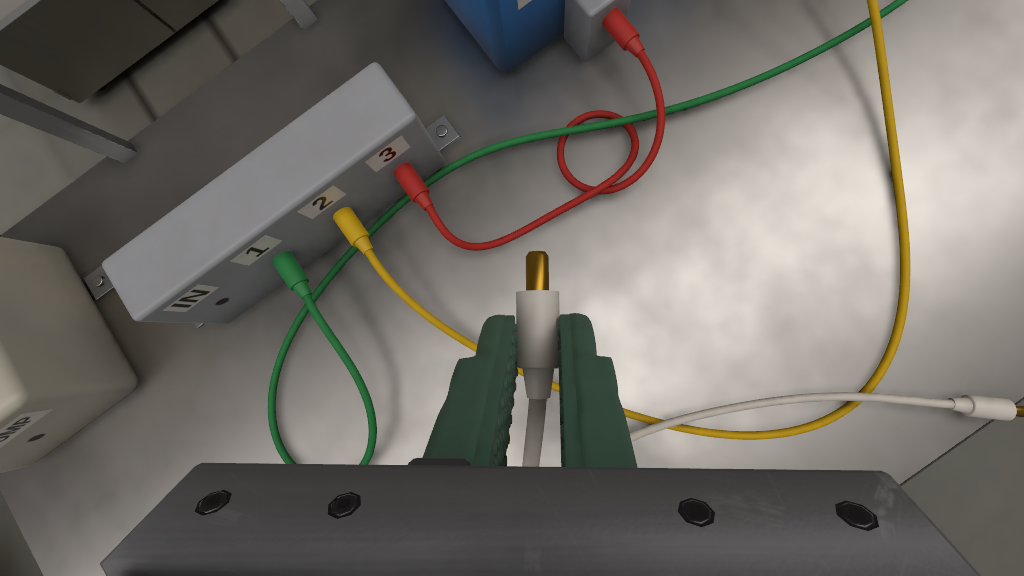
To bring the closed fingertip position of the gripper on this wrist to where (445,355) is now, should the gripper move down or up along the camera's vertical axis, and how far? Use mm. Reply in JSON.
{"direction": "down", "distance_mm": 36}

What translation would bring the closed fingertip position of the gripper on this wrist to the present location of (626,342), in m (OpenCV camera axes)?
(0.080, 0.024, 0.200)

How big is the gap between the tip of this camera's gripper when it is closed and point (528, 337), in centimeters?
0.9

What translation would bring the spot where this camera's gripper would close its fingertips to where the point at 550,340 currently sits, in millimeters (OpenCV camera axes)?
(4, -1, -8)

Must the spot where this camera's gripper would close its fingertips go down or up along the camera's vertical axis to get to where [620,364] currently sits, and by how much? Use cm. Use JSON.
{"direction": "down", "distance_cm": 4.1}

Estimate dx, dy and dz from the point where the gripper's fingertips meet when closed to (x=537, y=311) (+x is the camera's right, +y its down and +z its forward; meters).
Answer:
(-0.001, -0.010, -0.008)

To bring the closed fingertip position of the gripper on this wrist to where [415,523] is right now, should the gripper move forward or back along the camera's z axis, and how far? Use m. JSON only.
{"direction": "back", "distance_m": 0.097}

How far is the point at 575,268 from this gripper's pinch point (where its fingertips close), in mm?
216

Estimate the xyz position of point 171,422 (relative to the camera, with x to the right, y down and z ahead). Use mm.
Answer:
(-284, 112, 389)

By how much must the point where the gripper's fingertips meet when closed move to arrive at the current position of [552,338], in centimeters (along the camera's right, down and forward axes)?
(0.4, -0.1, -0.8)

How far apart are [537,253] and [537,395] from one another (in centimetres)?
4.8

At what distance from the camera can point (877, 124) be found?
0.362m

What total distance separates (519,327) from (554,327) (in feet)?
0.039

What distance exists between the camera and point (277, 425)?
1.243 feet

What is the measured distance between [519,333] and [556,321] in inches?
0.52

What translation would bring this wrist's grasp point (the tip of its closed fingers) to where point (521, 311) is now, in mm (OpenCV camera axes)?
(-6, -10, -6)

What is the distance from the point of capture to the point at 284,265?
1.120ft

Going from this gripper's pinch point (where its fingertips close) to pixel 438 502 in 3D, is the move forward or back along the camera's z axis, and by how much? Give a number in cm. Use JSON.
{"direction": "back", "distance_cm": 9.4}

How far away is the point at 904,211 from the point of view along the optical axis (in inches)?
13.69

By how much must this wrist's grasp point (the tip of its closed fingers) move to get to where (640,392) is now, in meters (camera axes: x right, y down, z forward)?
(0.089, 0.062, 0.195)
